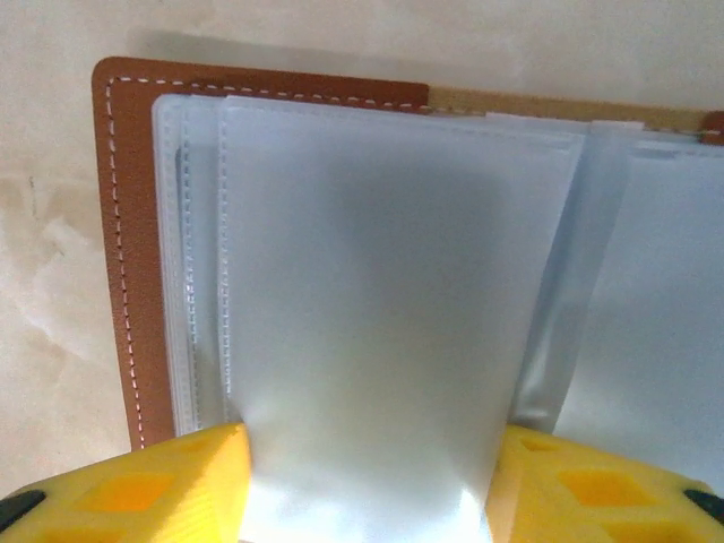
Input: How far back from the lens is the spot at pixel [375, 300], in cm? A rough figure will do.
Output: 8 centimeters
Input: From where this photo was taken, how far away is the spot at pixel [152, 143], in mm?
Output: 83 millimeters
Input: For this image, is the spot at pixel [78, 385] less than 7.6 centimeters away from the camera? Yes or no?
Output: no
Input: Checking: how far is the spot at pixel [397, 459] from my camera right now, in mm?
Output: 87 millimeters
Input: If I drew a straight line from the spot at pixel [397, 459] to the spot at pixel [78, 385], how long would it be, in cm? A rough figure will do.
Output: 8 centimeters
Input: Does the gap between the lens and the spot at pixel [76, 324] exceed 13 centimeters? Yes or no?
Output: no
